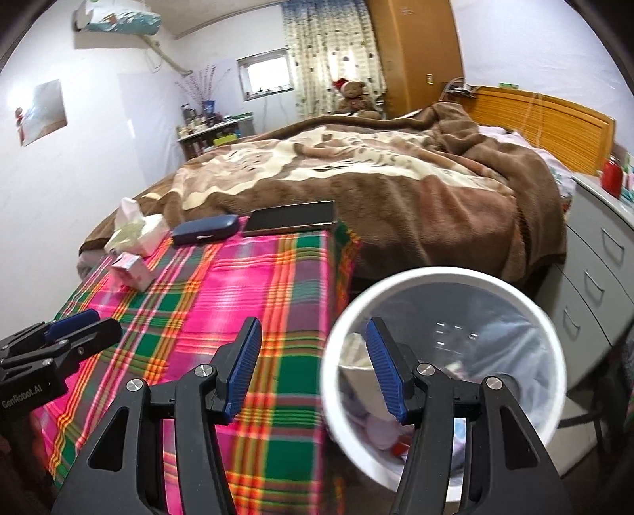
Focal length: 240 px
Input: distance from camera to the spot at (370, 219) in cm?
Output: 55.4 cm.
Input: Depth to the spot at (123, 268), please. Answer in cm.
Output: 29.7 cm.
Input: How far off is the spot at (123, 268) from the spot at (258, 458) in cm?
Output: 32.9 cm.
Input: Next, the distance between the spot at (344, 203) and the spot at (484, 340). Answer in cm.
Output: 43.0 cm.
